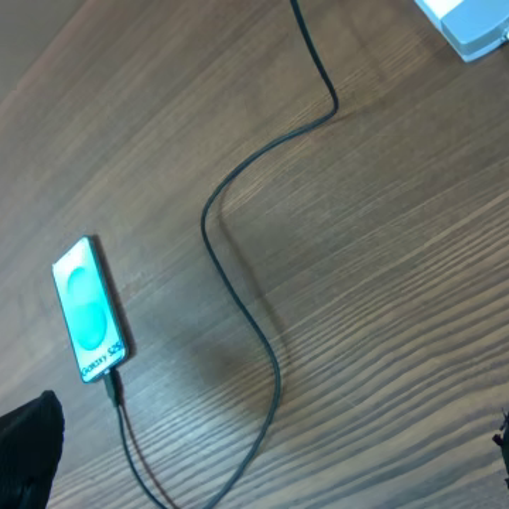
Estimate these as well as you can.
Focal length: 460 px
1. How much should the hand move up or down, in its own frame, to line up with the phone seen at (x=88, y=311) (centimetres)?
down: 18.1
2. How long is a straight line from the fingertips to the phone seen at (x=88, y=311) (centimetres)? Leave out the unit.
43.2
